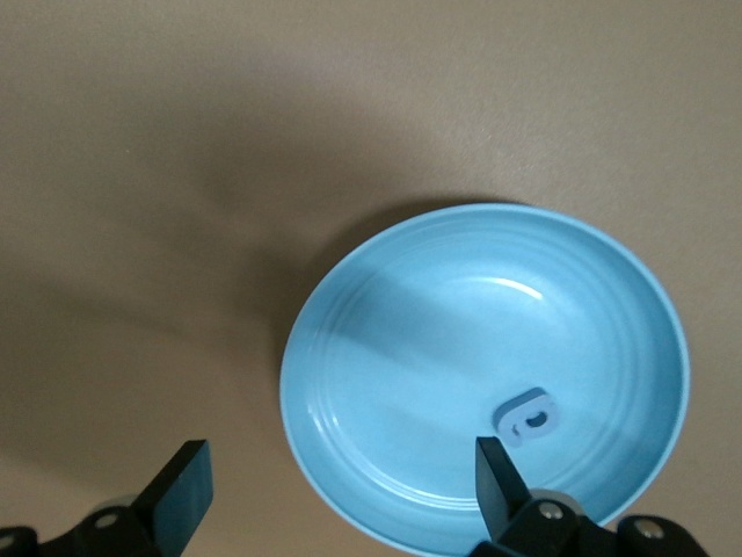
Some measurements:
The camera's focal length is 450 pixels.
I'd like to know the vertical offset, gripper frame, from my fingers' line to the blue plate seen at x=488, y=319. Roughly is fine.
32 millimeters up
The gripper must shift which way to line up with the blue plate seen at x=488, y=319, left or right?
right
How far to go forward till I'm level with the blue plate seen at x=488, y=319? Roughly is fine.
approximately 66 millimeters
